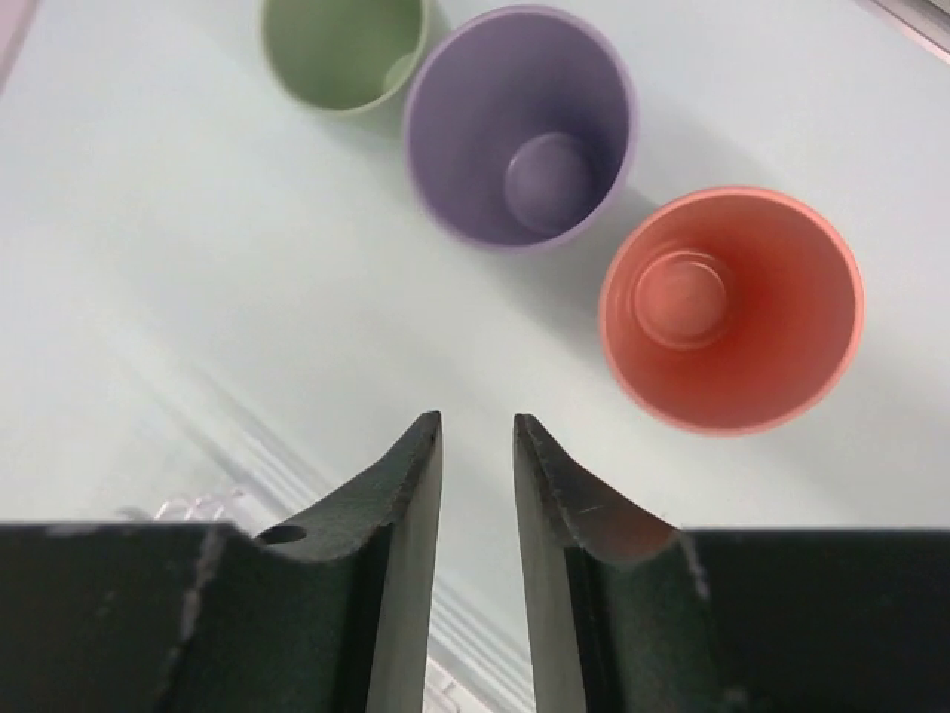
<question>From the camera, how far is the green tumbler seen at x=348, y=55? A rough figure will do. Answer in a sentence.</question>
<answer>The camera is separated from the green tumbler seen at x=348, y=55 by 0.30 m.</answer>
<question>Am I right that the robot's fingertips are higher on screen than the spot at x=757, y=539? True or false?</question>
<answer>True.</answer>
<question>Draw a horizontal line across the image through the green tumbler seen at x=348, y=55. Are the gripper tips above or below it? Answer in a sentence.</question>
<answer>In the image, the gripper tips are below the green tumbler seen at x=348, y=55.</answer>
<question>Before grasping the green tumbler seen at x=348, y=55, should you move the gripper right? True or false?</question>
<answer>false</answer>
